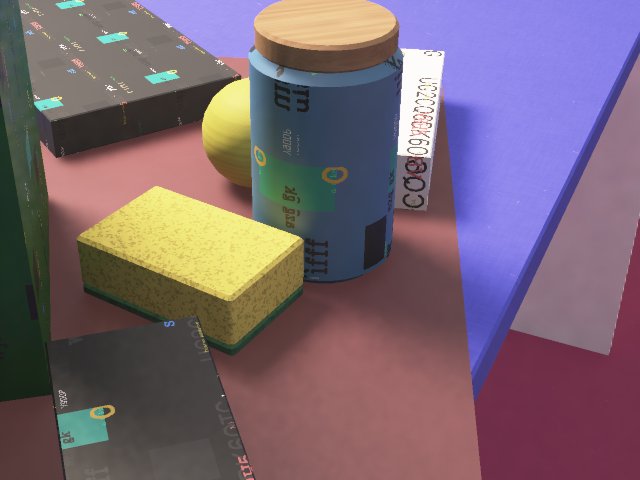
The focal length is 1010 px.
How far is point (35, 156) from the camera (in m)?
0.574
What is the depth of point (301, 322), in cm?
54.7
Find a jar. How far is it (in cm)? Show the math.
Pixel: (327, 130)
Edges: (251, 142), (397, 142)
Size in the image = 397 - 251 = 146 px
True size ≈ 7.9 cm
Distance from the camera = focal length * true size / size in the image = 1010 * 7.9 / 146 = 54.7 cm
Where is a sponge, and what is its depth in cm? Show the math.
Pixel: (193, 266)
Edges: (85, 232), (289, 304)
Size in the image = sqrt((289 - 85)^2 + (304 - 232)^2) = 216 px
True size ≈ 11.7 cm
Distance from the camera = focal length * true size / size in the image = 1010 * 11.7 / 216 = 54.7 cm
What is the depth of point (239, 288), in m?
0.508
